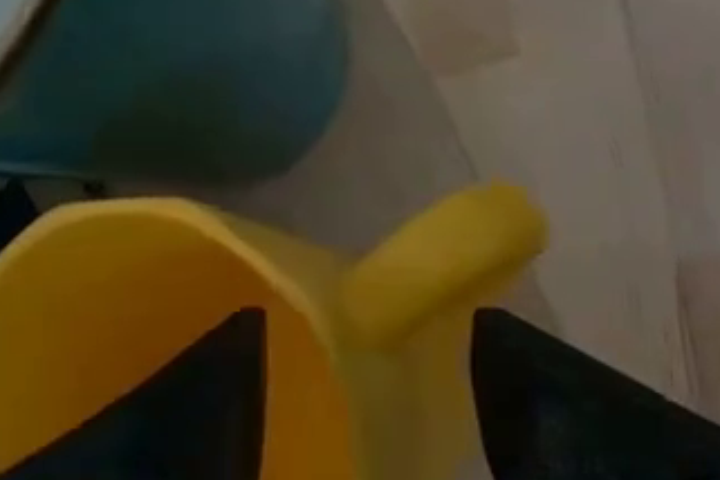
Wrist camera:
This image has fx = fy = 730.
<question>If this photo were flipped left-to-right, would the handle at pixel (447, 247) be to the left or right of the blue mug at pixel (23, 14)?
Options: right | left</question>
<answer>left</answer>
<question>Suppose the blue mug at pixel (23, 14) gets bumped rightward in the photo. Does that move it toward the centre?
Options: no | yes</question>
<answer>yes</answer>
